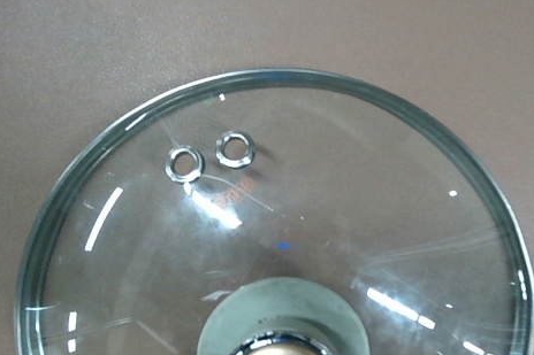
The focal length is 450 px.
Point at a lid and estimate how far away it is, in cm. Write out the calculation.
Pixel: (279, 237)
Opposite edges: (18, 290), (533, 290)
Apparent span = 533 − 18 = 515 px
Physical span ≈ 24.6 cm
Depth = focal length × physical span ÷ apparent span = 450 × 24.6 ÷ 515 = 21.5 cm
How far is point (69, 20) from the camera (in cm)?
18.5
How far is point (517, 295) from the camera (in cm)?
22.4
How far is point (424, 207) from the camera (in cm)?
21.2
